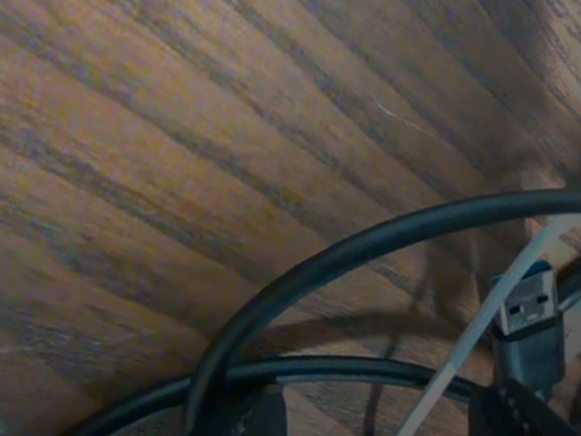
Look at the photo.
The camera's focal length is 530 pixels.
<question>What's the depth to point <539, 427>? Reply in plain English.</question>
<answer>About 0.068 m.</answer>
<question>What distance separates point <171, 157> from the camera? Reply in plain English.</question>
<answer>The camera is 0.081 m from point <171, 157>.</answer>
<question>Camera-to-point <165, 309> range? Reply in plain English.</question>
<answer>Depth: 0.087 m.</answer>
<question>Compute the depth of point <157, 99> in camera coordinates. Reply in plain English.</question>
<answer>It's 0.078 m away.</answer>
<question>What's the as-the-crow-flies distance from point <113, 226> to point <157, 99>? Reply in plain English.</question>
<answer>Around 0.020 m.</answer>
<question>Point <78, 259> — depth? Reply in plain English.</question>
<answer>It's 0.080 m away.</answer>
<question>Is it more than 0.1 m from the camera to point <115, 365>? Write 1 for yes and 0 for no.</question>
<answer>0</answer>
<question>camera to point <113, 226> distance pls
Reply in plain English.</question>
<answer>Somewhere near 0.081 m.</answer>
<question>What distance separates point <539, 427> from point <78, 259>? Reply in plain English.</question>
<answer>It comes to 0.070 m.</answer>
